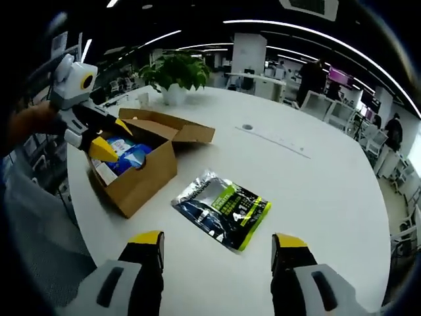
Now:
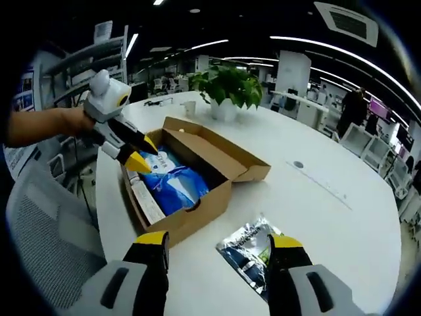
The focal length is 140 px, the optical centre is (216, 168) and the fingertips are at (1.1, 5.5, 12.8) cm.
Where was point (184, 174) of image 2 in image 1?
[137, 148]
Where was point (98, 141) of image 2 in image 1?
[61, 133]
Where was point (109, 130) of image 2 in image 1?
[72, 117]
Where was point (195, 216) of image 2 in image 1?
[145, 176]
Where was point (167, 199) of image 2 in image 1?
[123, 168]
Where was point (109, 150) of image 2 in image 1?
[71, 139]
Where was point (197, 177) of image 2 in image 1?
[147, 148]
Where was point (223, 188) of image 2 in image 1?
[167, 149]
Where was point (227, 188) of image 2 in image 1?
[170, 149]
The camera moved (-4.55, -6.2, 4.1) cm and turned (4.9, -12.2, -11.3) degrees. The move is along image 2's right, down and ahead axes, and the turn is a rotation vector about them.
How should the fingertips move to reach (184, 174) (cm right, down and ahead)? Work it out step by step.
Match in image 1: (137, 148)
Lens distortion: too large to triangulate
Depth by eye ≈ 27.5 cm
Right of the camera ≈ -6.5 cm
Down from the camera ≈ 1.2 cm
From the fingertips = (right, down, depth) − fingertips = (-6.5, 1.2, 27.5) − (1.1, 5.5, 12.8) = (-7.6, -4.3, 14.7) cm
Would closing now pinch that exact spot? no
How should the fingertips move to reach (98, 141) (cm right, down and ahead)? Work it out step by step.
Match in image 1: (61, 133)
Lens distortion: too large to triangulate
Depth by eye ≈ 16.5 cm
Right of the camera ≈ -19.5 cm
Down from the camera ≈ -4.5 cm
From the fingertips = (right, down, depth) − fingertips = (-19.5, -4.5, 16.5) − (1.1, 5.5, 12.8) = (-20.6, -10.0, 3.7) cm
Would closing now pinch that exact spot? no
